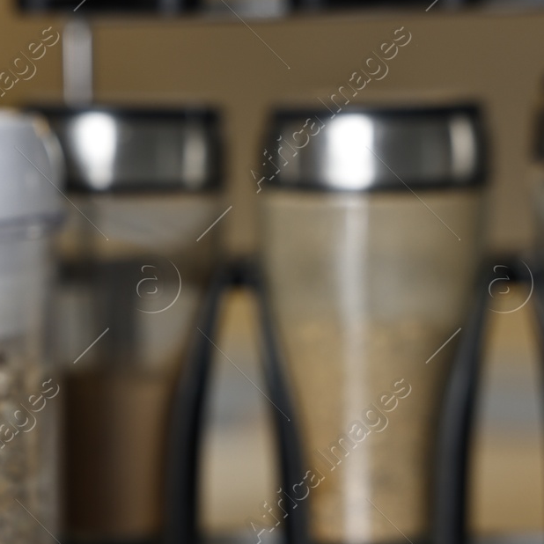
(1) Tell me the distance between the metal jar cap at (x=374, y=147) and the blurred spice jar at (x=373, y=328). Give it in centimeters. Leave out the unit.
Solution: 4.2
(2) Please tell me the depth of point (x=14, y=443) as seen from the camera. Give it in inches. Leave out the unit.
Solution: 18.8
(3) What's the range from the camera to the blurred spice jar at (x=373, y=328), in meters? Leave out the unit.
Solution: 0.515
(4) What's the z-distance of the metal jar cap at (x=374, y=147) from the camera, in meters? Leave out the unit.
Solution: 0.497
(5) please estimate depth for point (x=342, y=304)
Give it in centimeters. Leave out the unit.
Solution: 51.5
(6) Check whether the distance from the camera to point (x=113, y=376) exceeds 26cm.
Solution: yes
